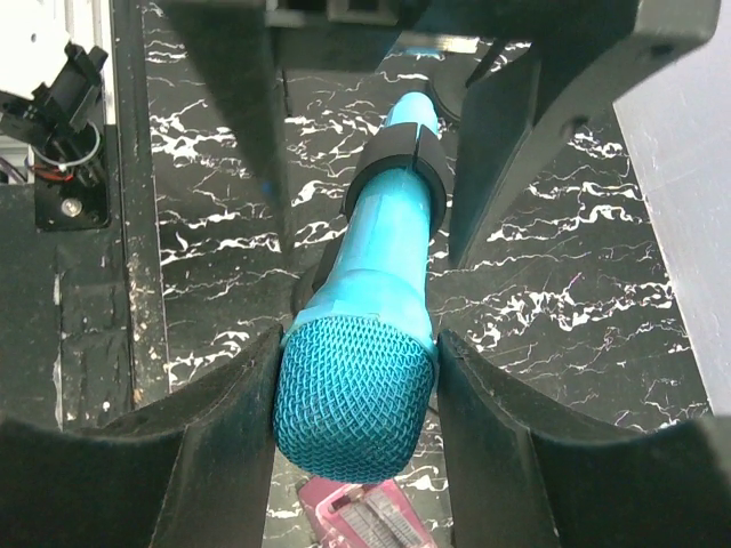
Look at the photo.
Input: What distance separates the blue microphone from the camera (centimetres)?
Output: 11.6 centimetres
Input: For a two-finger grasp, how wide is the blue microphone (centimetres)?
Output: 3.9 centimetres
